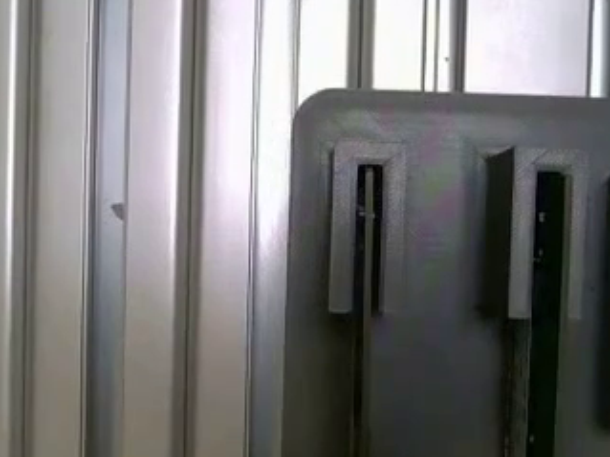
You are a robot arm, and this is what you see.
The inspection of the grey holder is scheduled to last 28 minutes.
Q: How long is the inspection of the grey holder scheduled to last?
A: The inspection is scheduled to last 28 minutes.
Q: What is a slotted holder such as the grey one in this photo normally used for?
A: It is normally used to keep thin parts upright and in a fixed position.
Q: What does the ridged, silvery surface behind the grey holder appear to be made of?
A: Metal, possibly aluminium
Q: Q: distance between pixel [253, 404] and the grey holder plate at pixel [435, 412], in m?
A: ~0.044 m
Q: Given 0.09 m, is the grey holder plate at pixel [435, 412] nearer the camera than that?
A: Nope.
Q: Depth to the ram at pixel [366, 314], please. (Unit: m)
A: Close to 0.155 m.
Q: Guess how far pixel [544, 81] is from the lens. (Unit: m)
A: Depth: 0.182 m.
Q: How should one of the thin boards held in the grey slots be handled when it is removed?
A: It should be gripped gently by its edges and drawn straight out along the slot without bending it.
